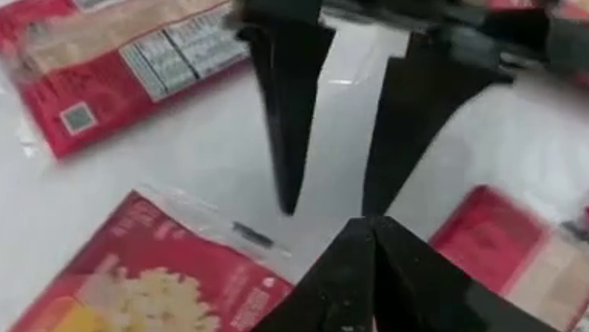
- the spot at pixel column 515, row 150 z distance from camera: 25 centimetres
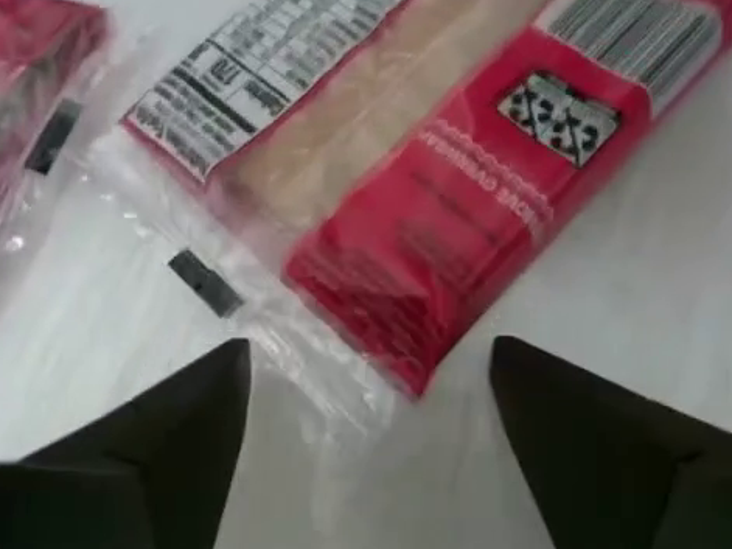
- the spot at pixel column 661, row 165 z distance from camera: 12 centimetres
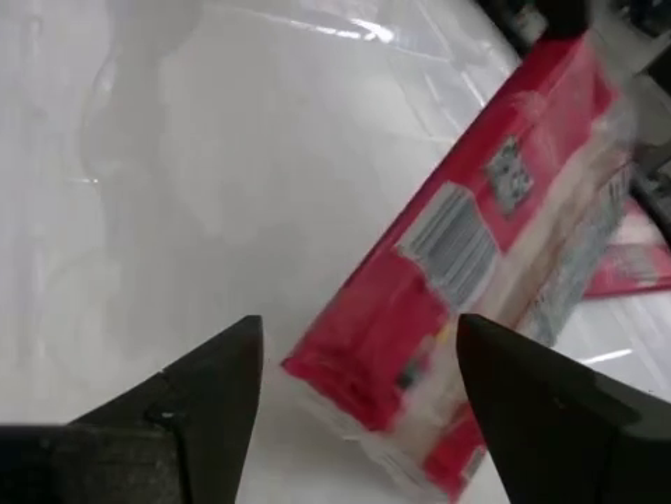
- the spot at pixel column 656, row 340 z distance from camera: 32 centimetres
